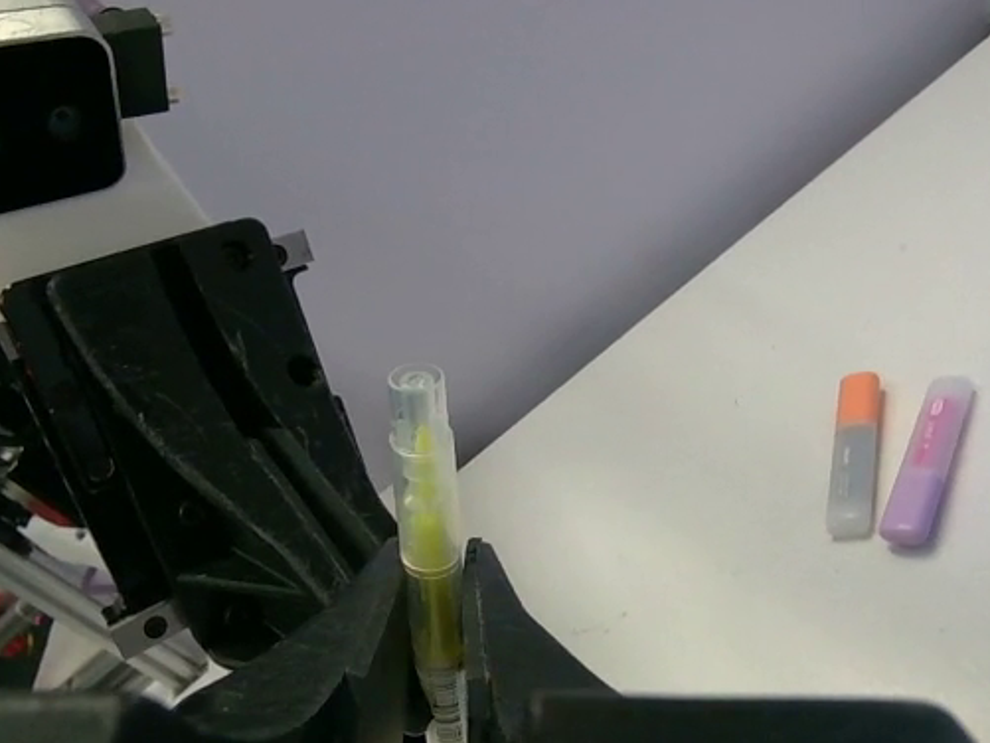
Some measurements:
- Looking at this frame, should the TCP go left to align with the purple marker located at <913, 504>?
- no
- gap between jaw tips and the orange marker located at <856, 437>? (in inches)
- 15.5in
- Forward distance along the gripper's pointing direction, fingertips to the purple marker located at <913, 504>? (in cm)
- 16.5cm
